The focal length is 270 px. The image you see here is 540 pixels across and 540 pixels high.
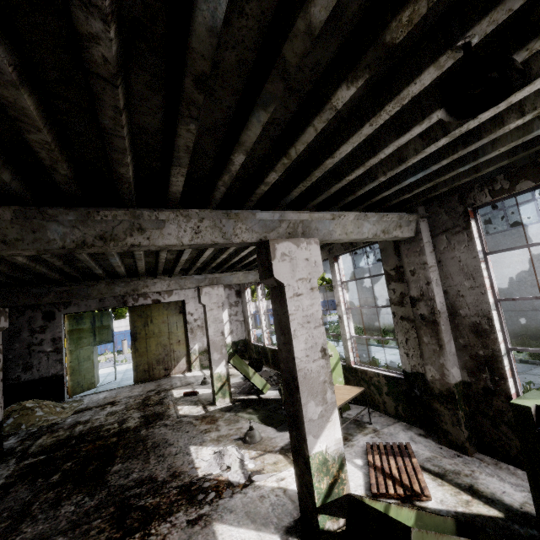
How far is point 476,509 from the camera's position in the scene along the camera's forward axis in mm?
3576

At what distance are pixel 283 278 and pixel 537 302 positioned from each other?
44.9 ft

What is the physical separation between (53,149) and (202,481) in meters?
5.63

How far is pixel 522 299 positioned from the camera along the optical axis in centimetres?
408

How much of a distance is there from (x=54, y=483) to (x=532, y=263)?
17.5m

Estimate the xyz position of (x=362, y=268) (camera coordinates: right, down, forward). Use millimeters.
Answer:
(7084, -97, 20703)

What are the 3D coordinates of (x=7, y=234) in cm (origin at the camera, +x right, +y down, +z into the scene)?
(-264, -35, 271)

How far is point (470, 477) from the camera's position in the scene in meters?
4.14

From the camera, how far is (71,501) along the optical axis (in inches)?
193

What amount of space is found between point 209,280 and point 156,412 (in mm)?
4709

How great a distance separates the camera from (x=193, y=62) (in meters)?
1.59

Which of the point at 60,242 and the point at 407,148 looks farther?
the point at 407,148

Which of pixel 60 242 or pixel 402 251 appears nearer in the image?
pixel 60 242

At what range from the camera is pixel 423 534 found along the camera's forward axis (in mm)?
2188

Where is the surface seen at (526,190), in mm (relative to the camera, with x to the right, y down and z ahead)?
(3749, -1167, 3953)

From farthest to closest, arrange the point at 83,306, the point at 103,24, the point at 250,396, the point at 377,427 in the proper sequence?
the point at 83,306, the point at 250,396, the point at 377,427, the point at 103,24

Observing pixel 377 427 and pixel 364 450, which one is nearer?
pixel 364 450

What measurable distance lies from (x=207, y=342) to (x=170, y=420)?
2.50m

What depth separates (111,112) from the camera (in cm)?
188

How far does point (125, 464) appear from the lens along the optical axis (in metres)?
5.95

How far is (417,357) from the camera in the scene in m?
5.66

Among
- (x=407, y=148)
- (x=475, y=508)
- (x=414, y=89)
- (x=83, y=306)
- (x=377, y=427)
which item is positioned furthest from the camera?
(x=83, y=306)

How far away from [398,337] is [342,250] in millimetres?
2671
